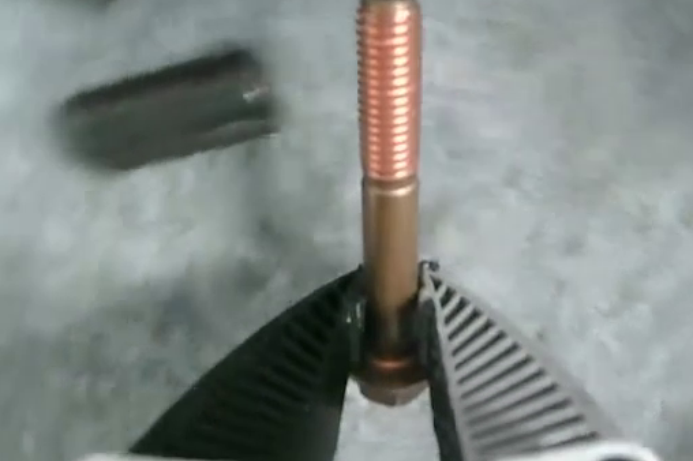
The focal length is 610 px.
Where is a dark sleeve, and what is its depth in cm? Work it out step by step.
Location: (165, 108)
Endpoints: (61, 145), (271, 83)
Size in the image = √((271 - 61)² + (145 - 83)²) = 219 px
Real size ≈ 4.5 cm
Distance = focal length × real size / size in the image = 610 × 4.5 / 219 = 12.5 cm
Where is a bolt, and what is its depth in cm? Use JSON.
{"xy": [388, 135], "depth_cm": 10.3}
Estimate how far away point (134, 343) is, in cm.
15.4
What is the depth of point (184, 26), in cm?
11.9
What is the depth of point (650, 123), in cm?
14.3
